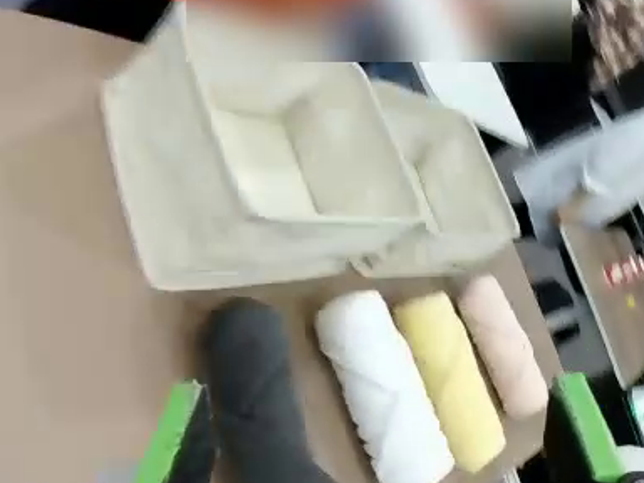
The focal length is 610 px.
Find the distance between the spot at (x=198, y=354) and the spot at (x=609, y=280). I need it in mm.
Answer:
1992 millimetres.
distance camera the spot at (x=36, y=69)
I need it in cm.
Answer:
51.1 centimetres.
